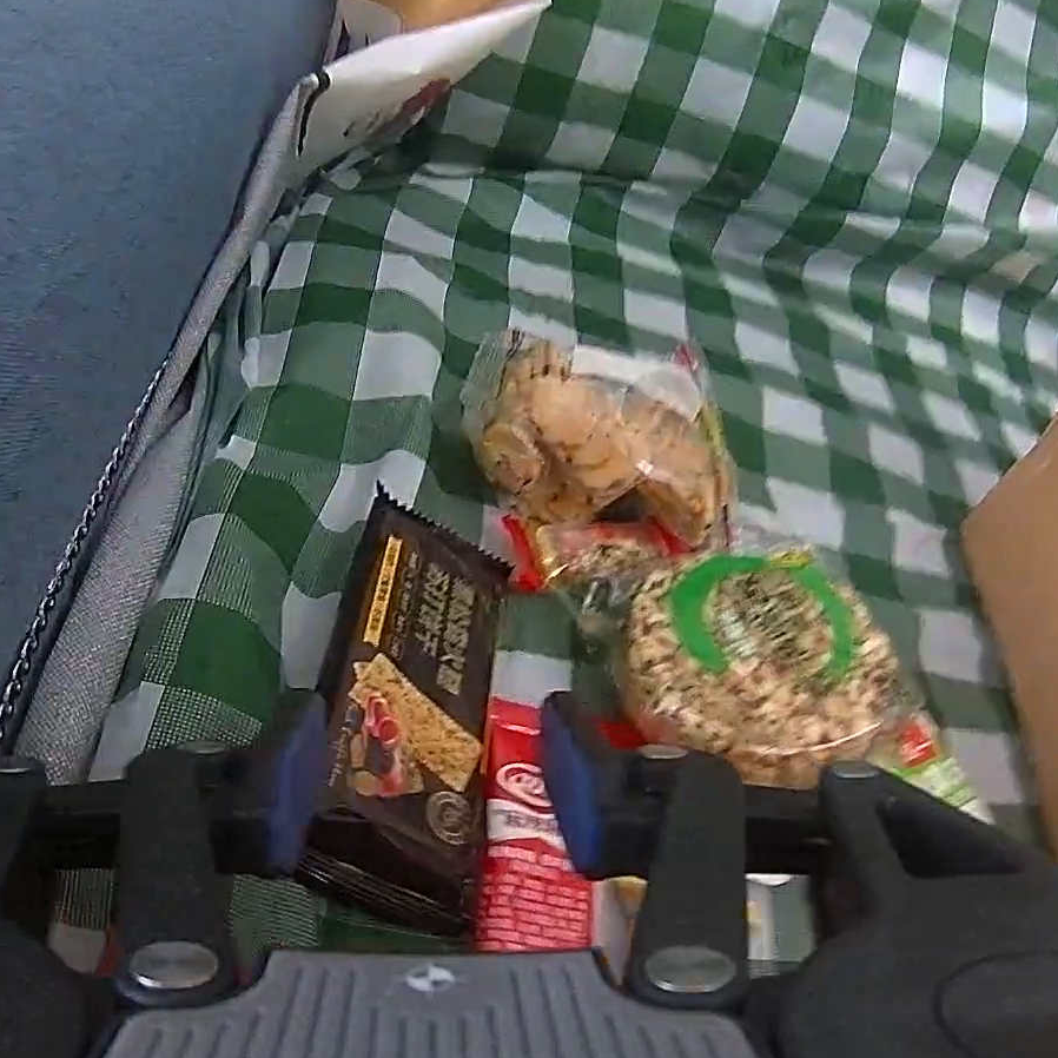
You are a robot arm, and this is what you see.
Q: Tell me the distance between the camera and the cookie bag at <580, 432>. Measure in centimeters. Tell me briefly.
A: The cookie bag at <580, 432> sits about 27.5 centimeters away.
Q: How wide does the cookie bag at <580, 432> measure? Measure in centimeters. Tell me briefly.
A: My estimate is 5.6 centimeters.
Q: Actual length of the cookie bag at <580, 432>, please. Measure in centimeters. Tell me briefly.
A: Around 9.0 centimeters, longest side.
